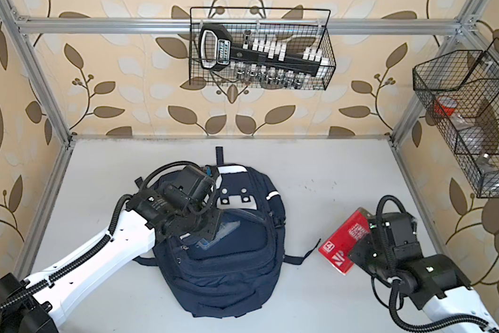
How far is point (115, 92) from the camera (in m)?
1.12
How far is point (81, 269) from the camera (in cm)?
45.8
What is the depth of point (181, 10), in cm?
92.0
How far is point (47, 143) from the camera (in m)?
1.17
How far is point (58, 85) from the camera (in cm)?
111.5
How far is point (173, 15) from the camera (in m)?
0.94
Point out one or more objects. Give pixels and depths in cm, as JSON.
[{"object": "black socket wrench set", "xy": [246, 56], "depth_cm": 86.5}]
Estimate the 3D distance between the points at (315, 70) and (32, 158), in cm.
86.0
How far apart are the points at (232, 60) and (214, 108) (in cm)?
29.3
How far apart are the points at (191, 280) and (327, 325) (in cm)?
35.4
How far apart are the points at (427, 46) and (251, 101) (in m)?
0.53
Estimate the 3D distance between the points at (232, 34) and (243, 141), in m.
0.45
